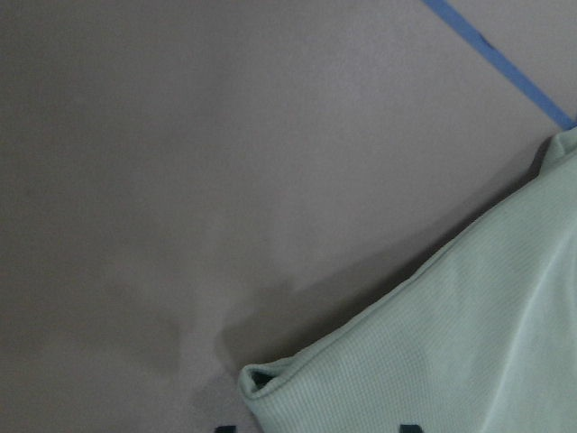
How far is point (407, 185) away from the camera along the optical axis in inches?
8.82

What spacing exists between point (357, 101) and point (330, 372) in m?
0.133

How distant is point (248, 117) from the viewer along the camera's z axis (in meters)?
0.187

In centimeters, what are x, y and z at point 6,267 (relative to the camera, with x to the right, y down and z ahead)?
(-10.4, 1.8, 15.4)

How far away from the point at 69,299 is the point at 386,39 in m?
0.189

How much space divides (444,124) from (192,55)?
5.51 inches

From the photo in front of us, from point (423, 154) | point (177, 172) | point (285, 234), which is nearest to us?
point (177, 172)

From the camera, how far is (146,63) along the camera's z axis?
168 millimetres

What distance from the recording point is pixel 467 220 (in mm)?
243

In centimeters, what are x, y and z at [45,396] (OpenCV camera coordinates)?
(-9.5, 6.9, 16.2)

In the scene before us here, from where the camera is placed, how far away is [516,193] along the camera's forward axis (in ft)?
0.839

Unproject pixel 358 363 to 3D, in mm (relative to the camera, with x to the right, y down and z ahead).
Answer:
(34, 72, 208)

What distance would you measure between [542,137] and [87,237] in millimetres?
268

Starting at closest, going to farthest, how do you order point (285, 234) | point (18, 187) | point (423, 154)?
1. point (18, 187)
2. point (285, 234)
3. point (423, 154)

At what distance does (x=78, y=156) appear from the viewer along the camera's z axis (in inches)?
6.35

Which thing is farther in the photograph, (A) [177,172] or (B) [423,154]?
(B) [423,154]

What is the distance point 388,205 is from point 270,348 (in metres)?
0.094

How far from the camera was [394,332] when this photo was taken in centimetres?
21.8

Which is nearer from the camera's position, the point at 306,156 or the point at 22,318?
the point at 22,318

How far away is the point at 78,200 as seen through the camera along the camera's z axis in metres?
0.162

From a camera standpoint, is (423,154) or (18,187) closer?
(18,187)

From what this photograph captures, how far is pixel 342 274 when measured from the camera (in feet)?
0.696

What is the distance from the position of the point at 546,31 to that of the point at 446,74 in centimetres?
9.2
